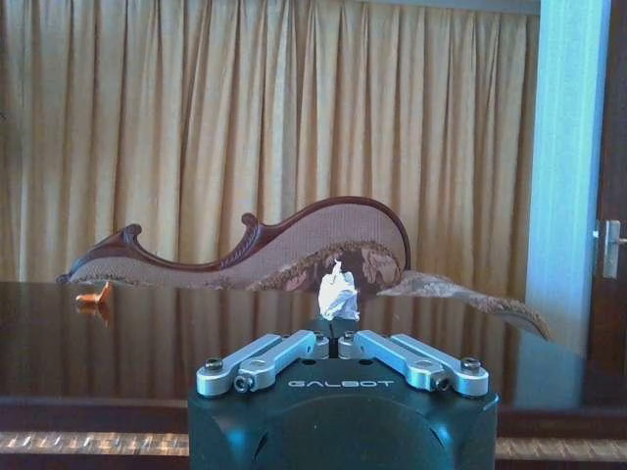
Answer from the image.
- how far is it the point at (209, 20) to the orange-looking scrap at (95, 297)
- About 2.32 m apart.
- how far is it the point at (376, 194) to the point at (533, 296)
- About 1.07 m apart.
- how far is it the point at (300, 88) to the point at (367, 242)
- About 1.26 m apart.
